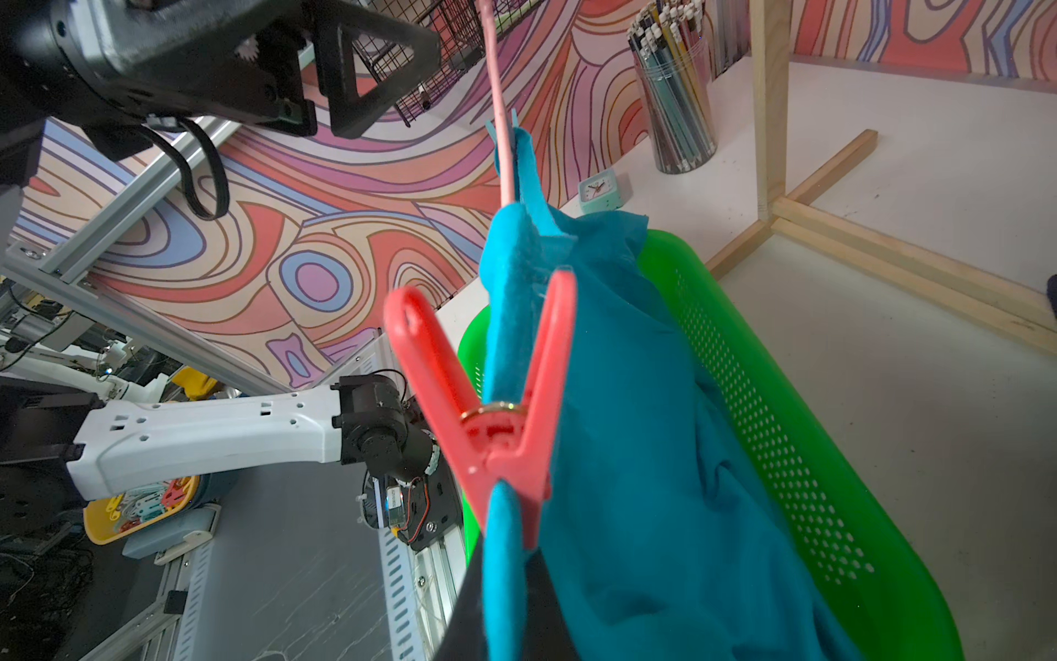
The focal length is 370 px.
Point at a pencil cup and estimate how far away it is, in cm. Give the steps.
Location: (673, 70)
Opposite edges: (647, 110), (708, 102)
Apparent size = √((708 − 647)² + (110 − 102)²) = 62 px
Actual size ≈ 7.7 cm
Distance from the camera = focal length × actual size / apparent size = 370 × 7.7 / 62 = 46.0 cm
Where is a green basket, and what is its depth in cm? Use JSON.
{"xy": [871, 576], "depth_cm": 20.1}
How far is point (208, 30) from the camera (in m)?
0.13
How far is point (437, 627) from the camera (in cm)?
7.6
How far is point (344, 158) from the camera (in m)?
0.54
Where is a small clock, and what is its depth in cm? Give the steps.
Location: (600, 194)
Opposite edges: (579, 197), (618, 187)
Apparent size = √((618 − 579)² + (197 − 187)²) = 40 px
Actual size ≈ 6.0 cm
Distance from the camera = focal length × actual size / apparent size = 370 × 6.0 / 40 = 55.5 cm
